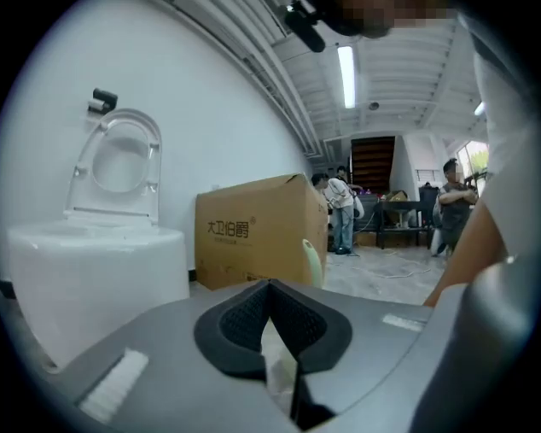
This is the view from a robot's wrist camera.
[INFO] farther one between the spot at (265, 194) and the spot at (323, 160): spot at (323, 160)
[INFO] nearer of the spot at (263, 99) and the spot at (372, 262): spot at (372, 262)
[INFO] the spot at (379, 242) z distance from camera (feet): 7.2
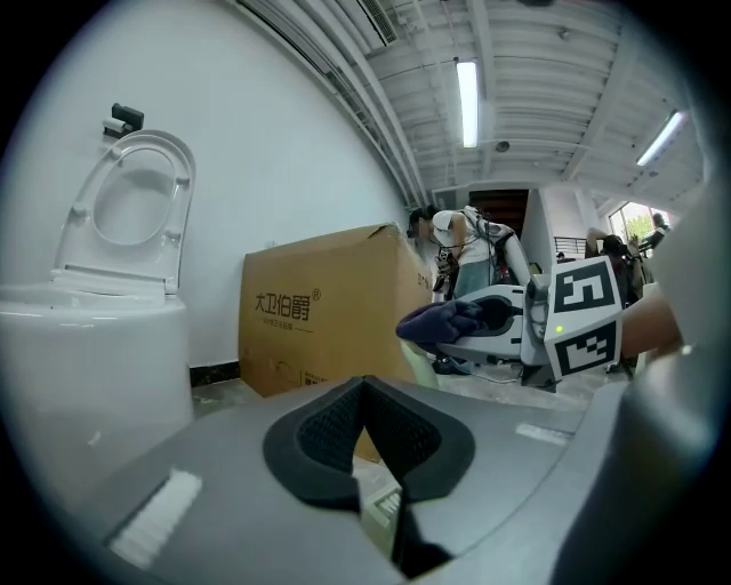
[INFO] farther one between the spot at (520, 215) and the spot at (222, 365): spot at (520, 215)
[INFO] nearer of the spot at (260, 287) and the spot at (487, 311): spot at (487, 311)
[INFO] the spot at (274, 277) z distance from camera (feet): 2.0
